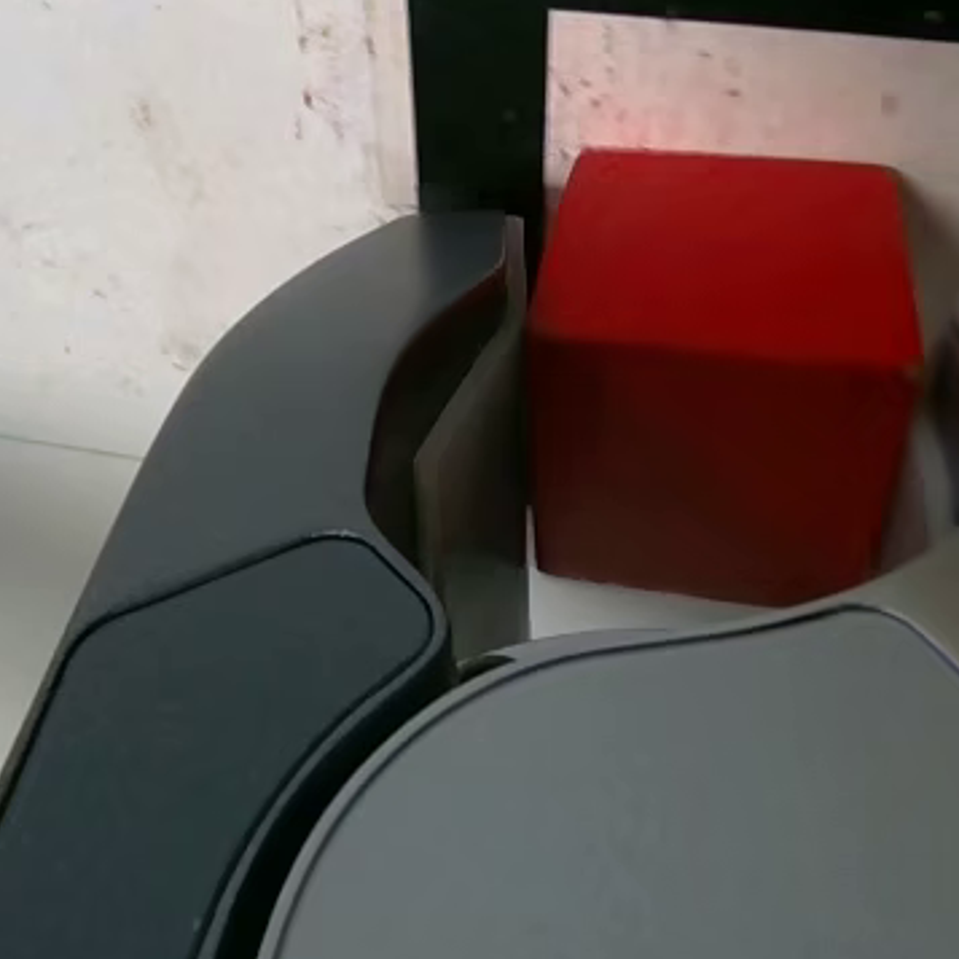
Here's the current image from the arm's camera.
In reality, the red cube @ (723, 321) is 3.9 cm wide.
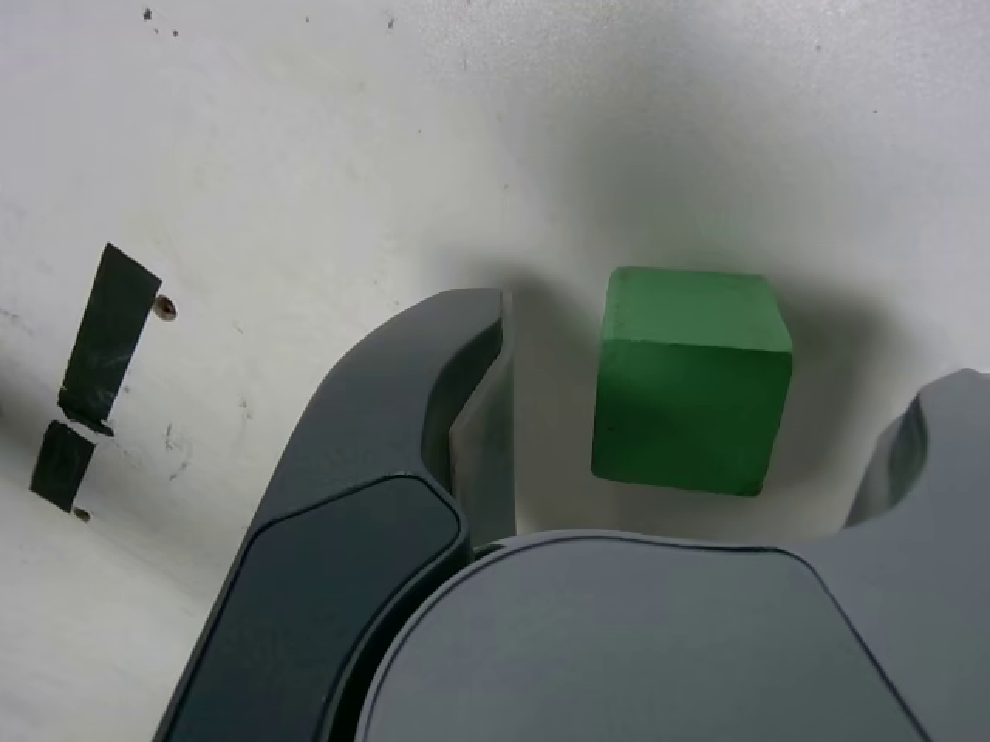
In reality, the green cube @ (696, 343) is 3.7 cm wide.
